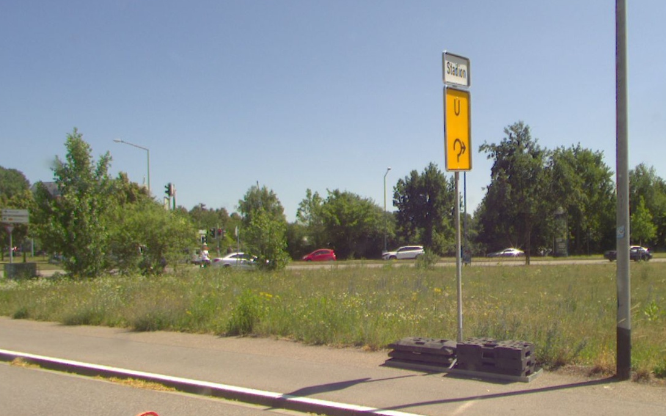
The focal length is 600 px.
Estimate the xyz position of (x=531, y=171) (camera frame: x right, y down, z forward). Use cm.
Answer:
(1474, -269, 4335)

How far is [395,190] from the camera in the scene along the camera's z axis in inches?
2770

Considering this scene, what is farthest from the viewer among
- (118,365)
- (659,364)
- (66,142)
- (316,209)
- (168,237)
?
(316,209)

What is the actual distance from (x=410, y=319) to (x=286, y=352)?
229cm

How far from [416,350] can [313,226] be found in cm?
6395

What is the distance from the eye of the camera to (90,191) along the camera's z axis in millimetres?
26109

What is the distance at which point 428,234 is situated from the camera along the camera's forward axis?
236 ft

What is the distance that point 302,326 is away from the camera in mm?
9698

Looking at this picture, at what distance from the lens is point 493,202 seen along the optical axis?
146 ft

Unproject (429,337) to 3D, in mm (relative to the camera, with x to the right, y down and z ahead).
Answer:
(1405, 1812, 8564)

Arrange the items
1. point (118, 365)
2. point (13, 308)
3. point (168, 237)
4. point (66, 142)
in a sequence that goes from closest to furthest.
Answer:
point (118, 365)
point (13, 308)
point (66, 142)
point (168, 237)

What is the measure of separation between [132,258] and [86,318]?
14713 mm

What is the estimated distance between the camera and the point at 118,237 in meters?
27.2

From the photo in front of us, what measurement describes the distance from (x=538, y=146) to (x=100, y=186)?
1253 inches

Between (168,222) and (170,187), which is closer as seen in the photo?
(168,222)

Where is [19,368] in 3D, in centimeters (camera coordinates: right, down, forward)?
(-421, 212, 876)

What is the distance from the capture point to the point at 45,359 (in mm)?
8964

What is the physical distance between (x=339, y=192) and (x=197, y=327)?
57719 mm

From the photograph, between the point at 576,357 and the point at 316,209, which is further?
the point at 316,209

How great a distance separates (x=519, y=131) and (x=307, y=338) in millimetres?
39803

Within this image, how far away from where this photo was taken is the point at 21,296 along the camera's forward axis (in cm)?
1656

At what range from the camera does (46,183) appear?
25963 mm

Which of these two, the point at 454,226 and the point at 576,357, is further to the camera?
the point at 454,226
